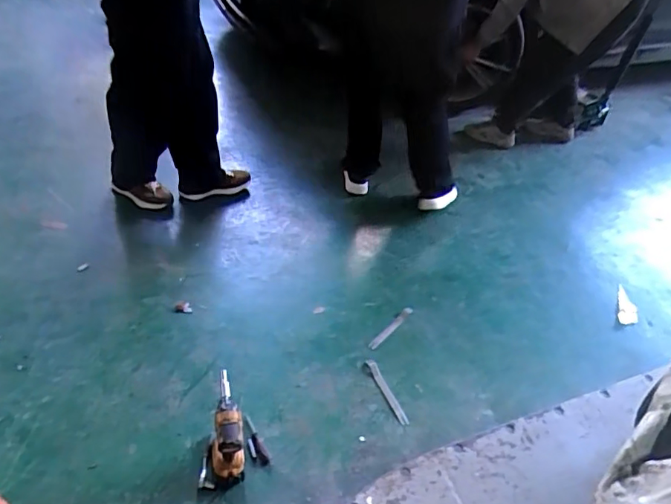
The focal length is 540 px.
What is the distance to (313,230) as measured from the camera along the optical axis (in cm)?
203.3

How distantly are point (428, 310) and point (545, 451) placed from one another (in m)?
0.624

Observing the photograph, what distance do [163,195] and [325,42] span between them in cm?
95.0

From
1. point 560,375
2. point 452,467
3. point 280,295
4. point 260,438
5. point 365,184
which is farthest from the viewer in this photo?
point 365,184

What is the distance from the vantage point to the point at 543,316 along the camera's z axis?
77.34 inches

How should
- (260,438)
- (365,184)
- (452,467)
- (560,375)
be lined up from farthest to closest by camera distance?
1. (365,184)
2. (560,375)
3. (260,438)
4. (452,467)

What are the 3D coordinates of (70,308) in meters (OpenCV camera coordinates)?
(-0.803, 0.170, 1.632)

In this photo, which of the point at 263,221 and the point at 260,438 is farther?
the point at 263,221

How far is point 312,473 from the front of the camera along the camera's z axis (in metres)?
1.420

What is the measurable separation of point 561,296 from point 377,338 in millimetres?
771

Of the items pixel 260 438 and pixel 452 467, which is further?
pixel 260 438

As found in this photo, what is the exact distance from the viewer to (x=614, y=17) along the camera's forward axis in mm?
1984

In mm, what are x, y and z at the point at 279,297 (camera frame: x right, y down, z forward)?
(-189, 153, 1793)

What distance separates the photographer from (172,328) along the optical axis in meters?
1.661

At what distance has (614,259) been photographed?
2142 mm

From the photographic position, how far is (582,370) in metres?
1.591

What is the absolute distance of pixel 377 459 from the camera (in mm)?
1473

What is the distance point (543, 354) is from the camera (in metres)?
1.660

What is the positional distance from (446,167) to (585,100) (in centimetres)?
94.5

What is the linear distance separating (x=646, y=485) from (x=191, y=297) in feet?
4.413

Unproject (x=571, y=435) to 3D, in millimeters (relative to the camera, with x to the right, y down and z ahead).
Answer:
(584, 456, 1324)

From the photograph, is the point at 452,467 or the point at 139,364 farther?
the point at 139,364

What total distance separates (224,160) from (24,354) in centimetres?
98.6
